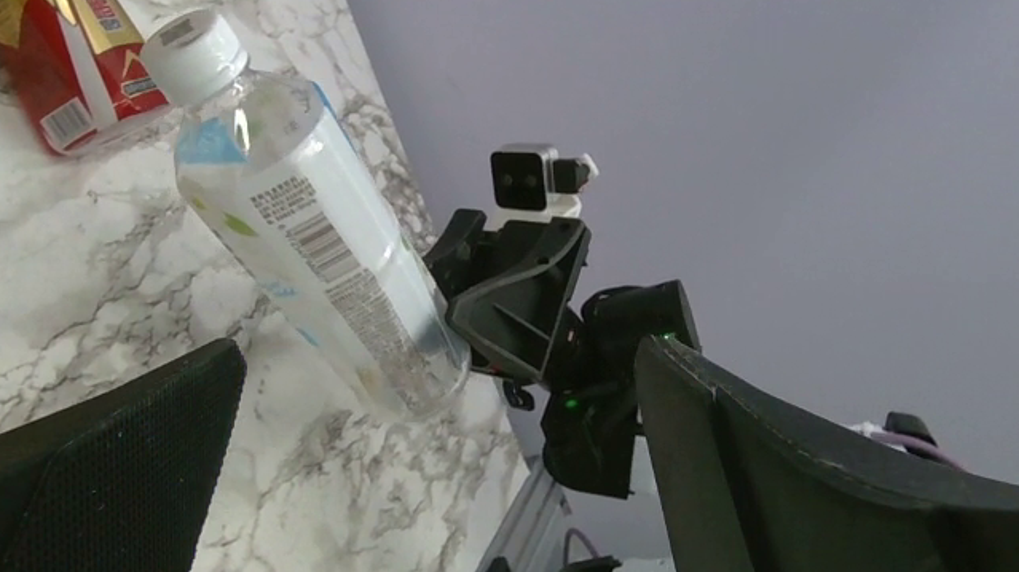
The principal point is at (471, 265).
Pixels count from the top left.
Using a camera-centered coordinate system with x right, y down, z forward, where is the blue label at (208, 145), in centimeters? (-8.9, -4.1, 23.4)
